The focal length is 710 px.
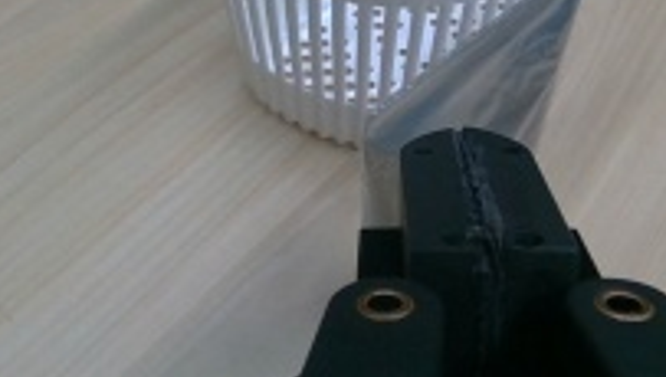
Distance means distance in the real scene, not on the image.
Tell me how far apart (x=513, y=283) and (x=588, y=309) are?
0.034 feet

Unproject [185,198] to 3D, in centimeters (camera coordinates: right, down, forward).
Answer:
(-5.4, 0.3, 27.1)

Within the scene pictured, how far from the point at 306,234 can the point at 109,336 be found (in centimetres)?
7.3

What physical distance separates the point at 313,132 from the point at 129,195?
0.240ft

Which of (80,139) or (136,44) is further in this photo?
(136,44)

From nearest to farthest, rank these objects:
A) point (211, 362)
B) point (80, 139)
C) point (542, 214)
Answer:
point (542, 214) < point (211, 362) < point (80, 139)

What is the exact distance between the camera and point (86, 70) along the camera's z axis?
0.304 meters

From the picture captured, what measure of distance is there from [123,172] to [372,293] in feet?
0.714

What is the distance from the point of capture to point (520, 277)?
0.263ft

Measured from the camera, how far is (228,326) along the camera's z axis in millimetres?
244

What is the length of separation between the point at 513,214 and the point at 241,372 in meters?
0.166

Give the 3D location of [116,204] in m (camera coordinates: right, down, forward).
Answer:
(-0.078, 0.006, 0.269)

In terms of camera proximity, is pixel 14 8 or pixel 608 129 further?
pixel 14 8

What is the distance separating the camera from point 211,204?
26.9cm

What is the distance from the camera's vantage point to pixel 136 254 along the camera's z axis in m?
0.258

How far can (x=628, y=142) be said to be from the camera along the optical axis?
28.5cm

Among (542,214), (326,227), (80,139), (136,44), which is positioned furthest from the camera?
(136,44)

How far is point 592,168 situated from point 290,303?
0.428 ft

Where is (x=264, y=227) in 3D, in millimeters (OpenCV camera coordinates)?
(-24, 14, 264)

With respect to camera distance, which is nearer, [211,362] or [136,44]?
[211,362]

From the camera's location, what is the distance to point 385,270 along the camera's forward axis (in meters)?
0.093

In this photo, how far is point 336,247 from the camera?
259 millimetres

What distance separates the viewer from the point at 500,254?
0.265 feet
